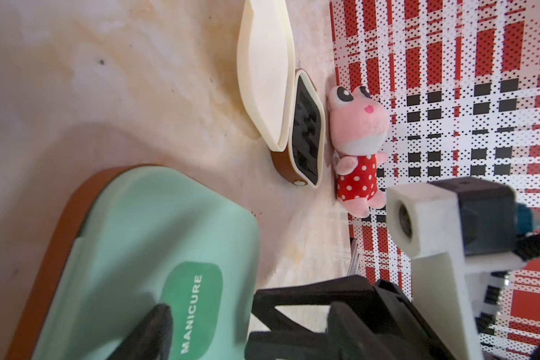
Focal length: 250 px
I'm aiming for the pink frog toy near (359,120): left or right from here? right
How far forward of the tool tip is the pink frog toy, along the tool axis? 0.310 meters
